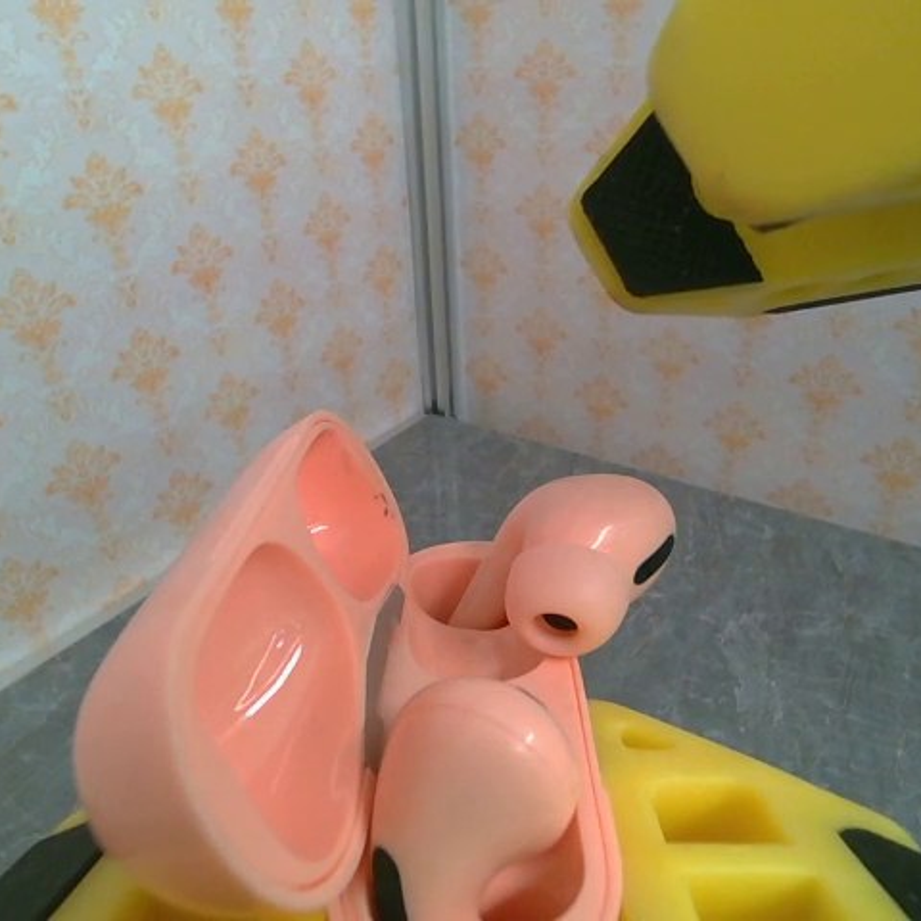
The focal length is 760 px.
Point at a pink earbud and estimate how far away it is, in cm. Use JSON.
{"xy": [478, 778], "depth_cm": 5.9}
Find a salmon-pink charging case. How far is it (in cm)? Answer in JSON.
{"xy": [242, 701], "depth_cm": 6.0}
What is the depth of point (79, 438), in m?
0.550
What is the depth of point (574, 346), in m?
0.783
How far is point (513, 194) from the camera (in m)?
0.748
